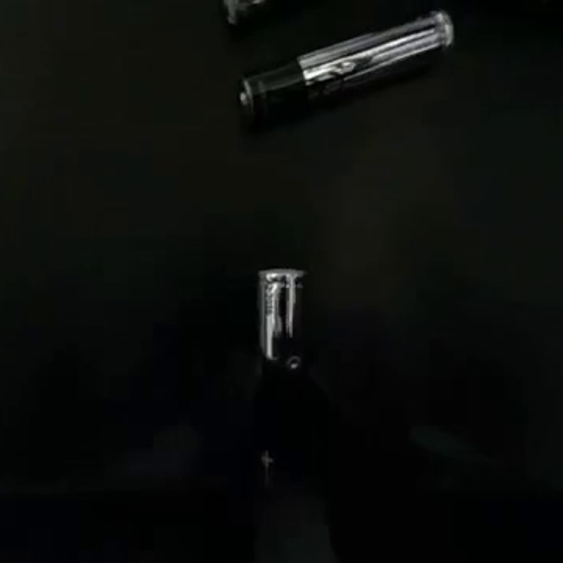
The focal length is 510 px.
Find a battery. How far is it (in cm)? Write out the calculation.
Location: (355, 63)
Edges: (240, 106), (452, 29)
Apparent size = sqrt((452 - 240)^2 + (106 - 29)^2) = 226 px
True size: about 3.9 cm
Depth = focal length * true size / apparent size = 510 * 3.9 / 226 = 8.8 cm
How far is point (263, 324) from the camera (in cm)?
9.1
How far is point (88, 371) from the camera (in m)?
0.094
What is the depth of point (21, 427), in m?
0.095
